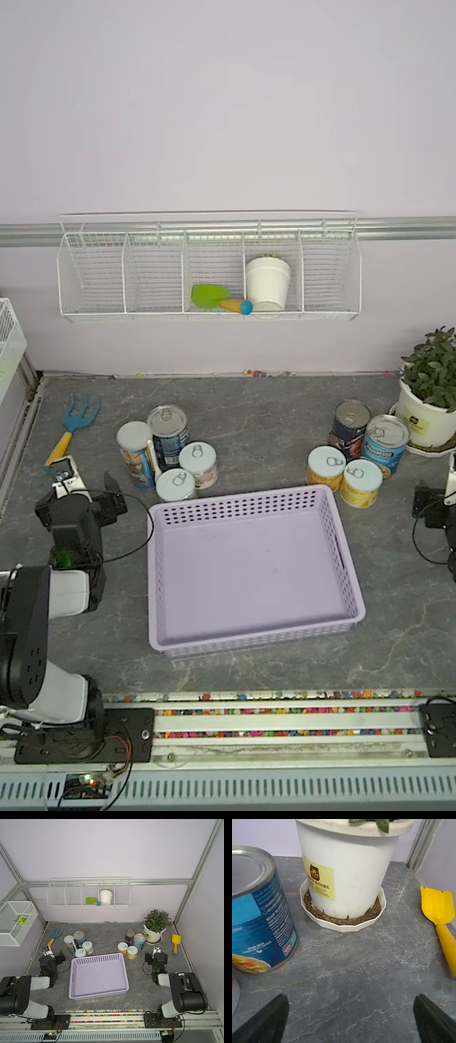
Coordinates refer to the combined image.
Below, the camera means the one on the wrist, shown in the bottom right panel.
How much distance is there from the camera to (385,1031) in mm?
145

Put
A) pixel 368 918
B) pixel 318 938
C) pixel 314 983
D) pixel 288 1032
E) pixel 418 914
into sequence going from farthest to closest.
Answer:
pixel 418 914 > pixel 368 918 > pixel 318 938 > pixel 314 983 > pixel 288 1032

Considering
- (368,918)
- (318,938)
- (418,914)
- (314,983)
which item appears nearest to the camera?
(314,983)

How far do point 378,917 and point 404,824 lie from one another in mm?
123

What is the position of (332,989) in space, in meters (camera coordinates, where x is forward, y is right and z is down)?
(0.167, -0.014, 0.068)

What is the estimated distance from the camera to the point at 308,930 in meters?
0.217

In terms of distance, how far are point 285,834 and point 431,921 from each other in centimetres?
38.4

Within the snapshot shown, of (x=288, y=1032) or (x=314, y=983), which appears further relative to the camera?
(x=314, y=983)

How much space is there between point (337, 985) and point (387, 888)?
0.778 feet

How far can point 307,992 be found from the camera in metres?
0.164

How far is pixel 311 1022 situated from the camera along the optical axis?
146 millimetres

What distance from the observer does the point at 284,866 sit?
32.7 cm

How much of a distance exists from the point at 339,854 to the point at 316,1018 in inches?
6.76

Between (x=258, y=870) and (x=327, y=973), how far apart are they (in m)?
0.131

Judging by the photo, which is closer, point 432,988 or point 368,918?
point 432,988

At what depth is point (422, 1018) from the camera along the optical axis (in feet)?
0.279

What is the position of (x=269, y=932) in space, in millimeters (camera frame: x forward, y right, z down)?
(139, -75, 1)

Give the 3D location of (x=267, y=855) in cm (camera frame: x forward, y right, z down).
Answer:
(13.7, -7.8, -7.2)

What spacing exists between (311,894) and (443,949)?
0.232m

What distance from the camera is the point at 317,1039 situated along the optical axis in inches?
5.46

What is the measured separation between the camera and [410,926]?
0.238 metres

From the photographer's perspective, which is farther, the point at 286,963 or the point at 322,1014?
the point at 286,963

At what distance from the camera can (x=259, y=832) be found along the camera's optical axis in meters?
0.323
